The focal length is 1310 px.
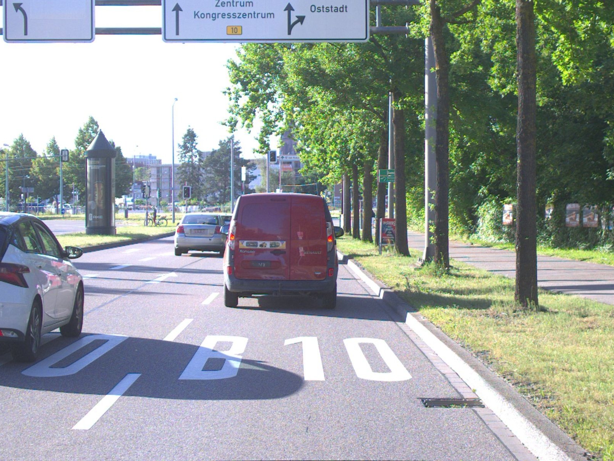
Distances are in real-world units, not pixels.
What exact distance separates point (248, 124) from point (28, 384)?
4970 centimetres

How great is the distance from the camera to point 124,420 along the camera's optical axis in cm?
916

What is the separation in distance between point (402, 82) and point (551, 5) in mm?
20217

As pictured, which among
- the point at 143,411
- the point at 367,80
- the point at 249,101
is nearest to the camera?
the point at 143,411

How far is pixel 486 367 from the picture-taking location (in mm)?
11420

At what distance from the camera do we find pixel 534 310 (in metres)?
17.0

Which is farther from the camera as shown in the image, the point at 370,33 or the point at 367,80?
the point at 367,80

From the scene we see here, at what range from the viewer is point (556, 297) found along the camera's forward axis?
19871 mm

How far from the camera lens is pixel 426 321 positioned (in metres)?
16.3

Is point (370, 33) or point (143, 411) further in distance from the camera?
point (370, 33)

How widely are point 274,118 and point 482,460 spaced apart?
2065 inches

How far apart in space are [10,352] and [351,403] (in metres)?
3.38

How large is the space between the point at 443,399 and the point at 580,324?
5470mm

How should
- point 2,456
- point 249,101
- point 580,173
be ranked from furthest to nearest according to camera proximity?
1. point 249,101
2. point 580,173
3. point 2,456

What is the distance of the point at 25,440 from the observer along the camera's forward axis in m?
8.43

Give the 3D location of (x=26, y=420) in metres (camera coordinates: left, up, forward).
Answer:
(1.97, -1.32, 9.25)

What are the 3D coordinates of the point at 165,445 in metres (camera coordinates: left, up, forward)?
(0.90, -1.36, 8.39)

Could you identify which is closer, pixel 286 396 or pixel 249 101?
pixel 286 396

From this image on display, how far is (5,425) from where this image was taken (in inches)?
351

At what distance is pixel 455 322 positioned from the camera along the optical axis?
15.7 m

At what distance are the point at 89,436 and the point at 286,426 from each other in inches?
52.8

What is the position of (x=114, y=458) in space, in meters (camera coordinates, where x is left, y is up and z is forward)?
(1.15, -1.35, 7.89)

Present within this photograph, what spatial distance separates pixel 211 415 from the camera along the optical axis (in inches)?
375
